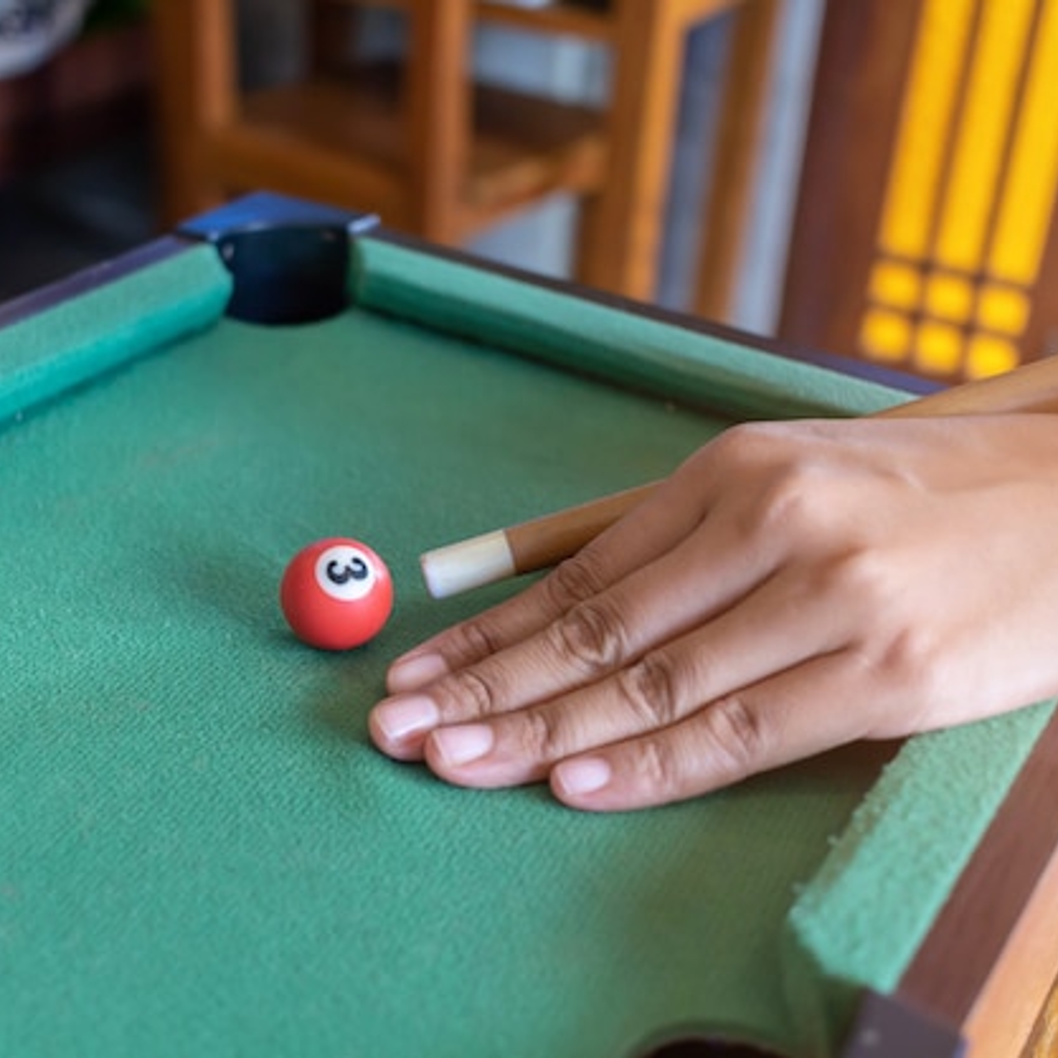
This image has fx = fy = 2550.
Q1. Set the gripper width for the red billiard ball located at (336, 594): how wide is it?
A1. Approximately 2.6 cm.

